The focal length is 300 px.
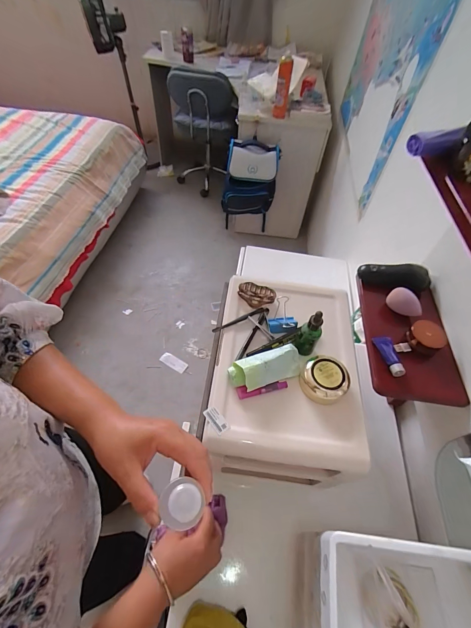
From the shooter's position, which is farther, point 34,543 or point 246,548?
point 246,548

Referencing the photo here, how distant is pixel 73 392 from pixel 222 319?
0.27 m

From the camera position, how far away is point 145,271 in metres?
1.89

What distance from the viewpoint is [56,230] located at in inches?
55.92

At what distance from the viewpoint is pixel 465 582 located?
1.222ft

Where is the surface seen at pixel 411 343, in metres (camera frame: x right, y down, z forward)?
(0.277, 0.046, 0.473)

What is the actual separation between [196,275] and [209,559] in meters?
1.61

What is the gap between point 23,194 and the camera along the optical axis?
143.4 centimetres

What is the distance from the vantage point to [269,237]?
222.9 centimetres

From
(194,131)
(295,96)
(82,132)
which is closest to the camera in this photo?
(295,96)

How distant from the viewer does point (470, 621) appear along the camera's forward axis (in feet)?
1.15

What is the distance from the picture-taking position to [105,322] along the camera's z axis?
5.435 ft

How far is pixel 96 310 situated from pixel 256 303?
1.40 meters

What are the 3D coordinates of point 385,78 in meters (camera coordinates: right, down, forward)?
(0.526, -0.825, 1.056)

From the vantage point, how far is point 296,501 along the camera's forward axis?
21.22 inches

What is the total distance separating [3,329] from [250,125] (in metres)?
1.70

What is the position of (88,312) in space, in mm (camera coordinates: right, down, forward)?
(-818, -10, 1679)

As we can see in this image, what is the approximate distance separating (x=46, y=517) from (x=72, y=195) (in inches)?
65.95

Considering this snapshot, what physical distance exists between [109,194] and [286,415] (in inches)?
70.98

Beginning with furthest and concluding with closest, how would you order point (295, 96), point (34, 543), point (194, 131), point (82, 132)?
1. point (194, 131)
2. point (82, 132)
3. point (295, 96)
4. point (34, 543)

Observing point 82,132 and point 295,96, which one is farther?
point 82,132

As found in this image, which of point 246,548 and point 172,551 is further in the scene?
point 246,548

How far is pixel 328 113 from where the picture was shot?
5.075 feet
